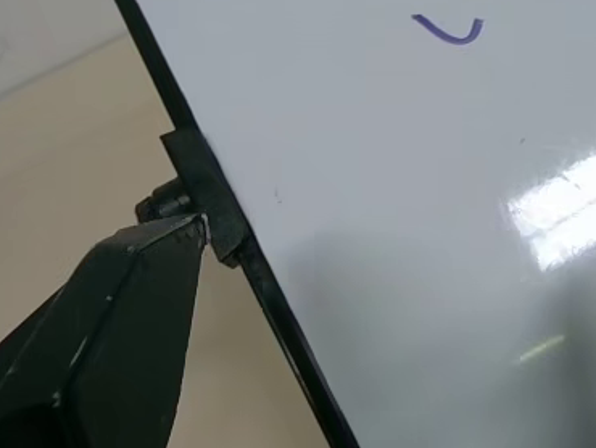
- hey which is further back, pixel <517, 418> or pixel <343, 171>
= pixel <343, 171>
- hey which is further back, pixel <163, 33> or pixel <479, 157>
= pixel <163, 33>
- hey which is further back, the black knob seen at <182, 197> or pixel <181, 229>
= black knob seen at <182, 197>
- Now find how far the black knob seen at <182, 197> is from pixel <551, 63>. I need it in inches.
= 3.5
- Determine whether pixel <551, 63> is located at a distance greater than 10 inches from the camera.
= No
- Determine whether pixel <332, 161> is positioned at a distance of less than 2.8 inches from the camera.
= No
